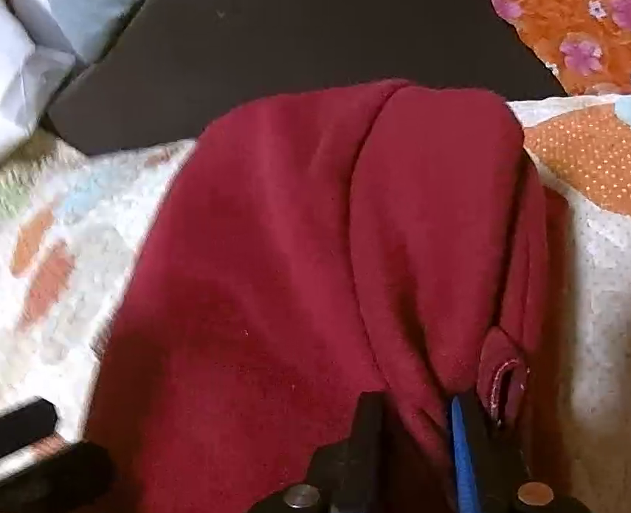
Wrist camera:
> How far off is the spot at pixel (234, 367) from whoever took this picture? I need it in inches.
6.1 in.
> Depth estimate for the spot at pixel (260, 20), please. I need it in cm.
33.8 cm.
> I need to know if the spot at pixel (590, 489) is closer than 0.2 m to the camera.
Yep.
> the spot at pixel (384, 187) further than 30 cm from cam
Nope.
